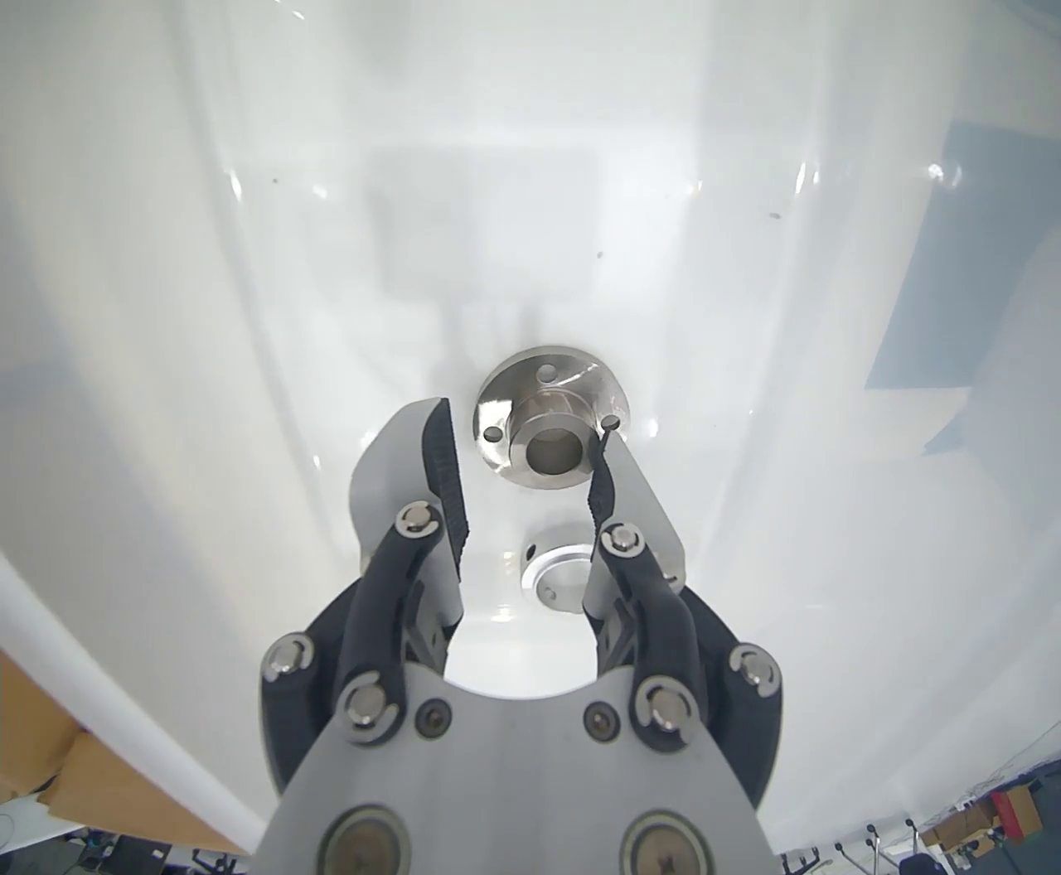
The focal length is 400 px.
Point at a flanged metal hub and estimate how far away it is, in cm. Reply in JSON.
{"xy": [547, 405], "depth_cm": 13.0}
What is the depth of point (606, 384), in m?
0.14
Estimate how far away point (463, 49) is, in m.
0.10
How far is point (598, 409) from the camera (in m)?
0.14
